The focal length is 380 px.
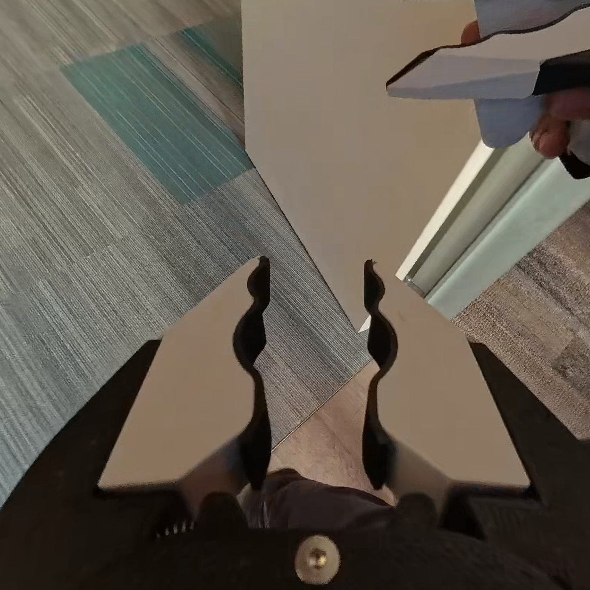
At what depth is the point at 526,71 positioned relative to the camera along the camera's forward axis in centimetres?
15.4

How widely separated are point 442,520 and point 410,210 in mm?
802

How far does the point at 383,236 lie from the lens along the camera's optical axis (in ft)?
3.050

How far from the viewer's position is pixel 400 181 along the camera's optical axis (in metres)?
0.796

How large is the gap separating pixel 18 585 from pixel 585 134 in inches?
11.94

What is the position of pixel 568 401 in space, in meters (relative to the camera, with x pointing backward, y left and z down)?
(-1.250, -0.961, 0.374)

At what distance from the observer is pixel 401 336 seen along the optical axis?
0.309ft

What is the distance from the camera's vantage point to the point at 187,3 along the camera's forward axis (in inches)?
83.10

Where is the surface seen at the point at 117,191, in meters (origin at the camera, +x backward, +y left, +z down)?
(-1.498, 0.660, -0.387)

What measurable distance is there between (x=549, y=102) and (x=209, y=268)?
1272 mm

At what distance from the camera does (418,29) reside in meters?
0.615

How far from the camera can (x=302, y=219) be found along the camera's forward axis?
136.0 cm

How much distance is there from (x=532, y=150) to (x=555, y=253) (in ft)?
4.035

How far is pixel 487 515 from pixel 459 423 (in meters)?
0.017

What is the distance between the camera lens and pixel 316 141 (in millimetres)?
1067

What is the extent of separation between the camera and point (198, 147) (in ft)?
5.378

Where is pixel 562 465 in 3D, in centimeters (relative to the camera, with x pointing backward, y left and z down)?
(-6.2, -4.7, 3.0)
